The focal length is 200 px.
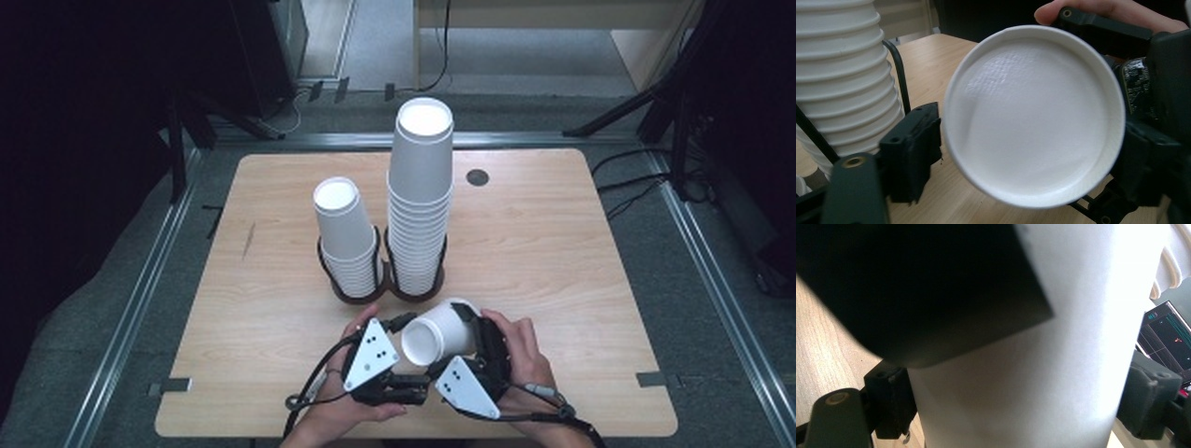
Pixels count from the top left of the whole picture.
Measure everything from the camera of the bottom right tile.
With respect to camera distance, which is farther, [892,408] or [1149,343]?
[1149,343]

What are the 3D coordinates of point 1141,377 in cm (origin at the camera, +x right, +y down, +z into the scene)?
(5.0, 1.4, 6.7)

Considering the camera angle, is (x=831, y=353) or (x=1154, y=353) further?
(x=1154, y=353)

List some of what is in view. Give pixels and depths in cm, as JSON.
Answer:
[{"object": "smooth matte wall", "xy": [1056, 364], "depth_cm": 4.8}]

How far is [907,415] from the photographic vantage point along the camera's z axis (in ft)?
0.24

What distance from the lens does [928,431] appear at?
0.07 meters

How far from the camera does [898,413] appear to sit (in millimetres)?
68

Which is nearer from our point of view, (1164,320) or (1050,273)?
(1050,273)

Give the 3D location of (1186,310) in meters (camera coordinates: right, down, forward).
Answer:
(1.936, -0.255, 2.019)

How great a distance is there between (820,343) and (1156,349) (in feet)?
6.63

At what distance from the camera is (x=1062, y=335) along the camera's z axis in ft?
0.15

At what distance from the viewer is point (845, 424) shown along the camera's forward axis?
0.175 ft

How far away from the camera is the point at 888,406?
66 millimetres

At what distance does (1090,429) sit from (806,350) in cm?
16.3

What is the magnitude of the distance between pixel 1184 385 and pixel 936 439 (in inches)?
84.22

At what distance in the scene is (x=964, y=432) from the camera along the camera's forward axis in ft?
0.20

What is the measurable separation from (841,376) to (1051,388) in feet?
0.46

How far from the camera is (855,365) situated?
0.471ft
